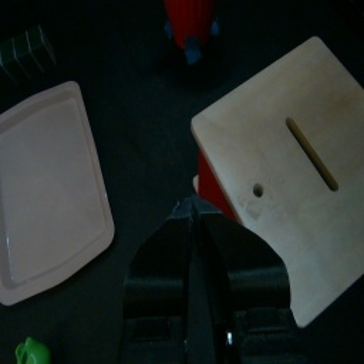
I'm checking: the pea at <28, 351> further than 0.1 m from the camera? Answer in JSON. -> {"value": true}
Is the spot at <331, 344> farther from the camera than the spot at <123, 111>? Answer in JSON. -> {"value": false}
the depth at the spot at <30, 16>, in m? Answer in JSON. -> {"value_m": 0.408}
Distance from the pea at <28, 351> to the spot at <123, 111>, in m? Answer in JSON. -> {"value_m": 0.241}
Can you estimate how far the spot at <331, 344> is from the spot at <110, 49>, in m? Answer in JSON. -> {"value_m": 0.427}
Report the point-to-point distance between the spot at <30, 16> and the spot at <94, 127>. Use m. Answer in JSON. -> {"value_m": 0.243}
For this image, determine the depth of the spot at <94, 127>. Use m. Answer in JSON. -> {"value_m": 0.324}
